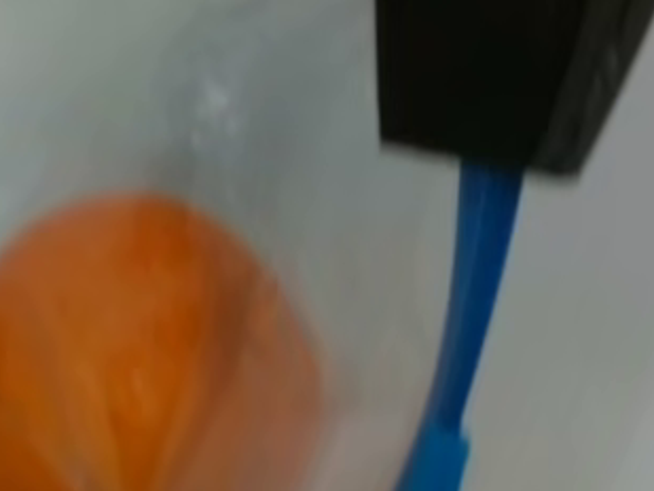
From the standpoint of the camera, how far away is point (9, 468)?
0.932 ft

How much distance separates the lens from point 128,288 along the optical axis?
0.967 ft

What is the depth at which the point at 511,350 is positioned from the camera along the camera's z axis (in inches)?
12.18

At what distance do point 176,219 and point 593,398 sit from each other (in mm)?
108

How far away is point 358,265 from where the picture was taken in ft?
1.131

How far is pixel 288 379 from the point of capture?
1.071 feet

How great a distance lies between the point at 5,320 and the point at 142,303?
1.26 inches

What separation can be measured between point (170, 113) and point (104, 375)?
4.39 inches

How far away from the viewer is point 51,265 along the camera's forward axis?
299 mm

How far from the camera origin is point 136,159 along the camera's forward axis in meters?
0.372

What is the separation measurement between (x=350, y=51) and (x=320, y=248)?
0.057 metres

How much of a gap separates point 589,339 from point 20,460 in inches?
5.25

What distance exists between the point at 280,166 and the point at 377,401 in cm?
7.3

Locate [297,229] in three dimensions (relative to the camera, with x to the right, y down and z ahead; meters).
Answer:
(-0.008, -0.004, 0.353)

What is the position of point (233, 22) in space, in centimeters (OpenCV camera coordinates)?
(-2.7, -6.4, 37.6)

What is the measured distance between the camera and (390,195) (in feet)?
1.141

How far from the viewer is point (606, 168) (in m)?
0.310

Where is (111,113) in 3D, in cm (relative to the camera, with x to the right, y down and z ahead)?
(-6.3, -3.9, 37.9)
